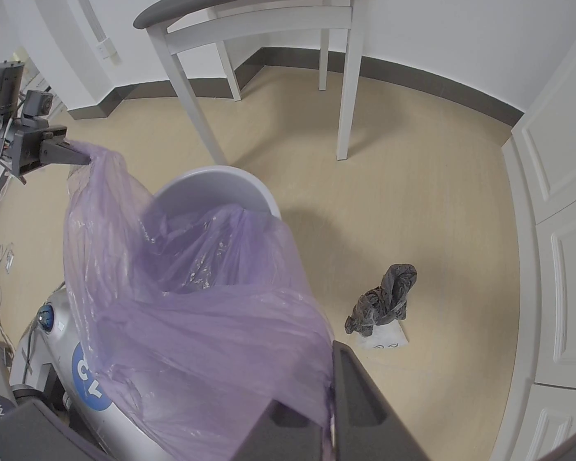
**Question:** Compute the depth of point (437, 307) in camera coordinates. Answer in inches.
**Answer:** 15.2 inches, roughly.

**Question:** Between point (173, 146) and point (162, 94), how far is it? Answer in inches.
**Answer:** About 16.4 inches, straight-line.

**Question:** Of point (359, 133) and point (173, 146), which one is farther from the camera?
**Answer:** Looks like point (173, 146).

**Question:** How far are point (298, 140) and point (178, 164) from each other? Answer in inches.
**Answer:** About 15.7 inches.

**Question:** At what distance from the camera does point (178, 164) appear? Answer in inches.
**Answer:** Around 26.1 inches.

**Question:** Less than 20 inches between the lens and point (162, 94)?
**Answer:** no

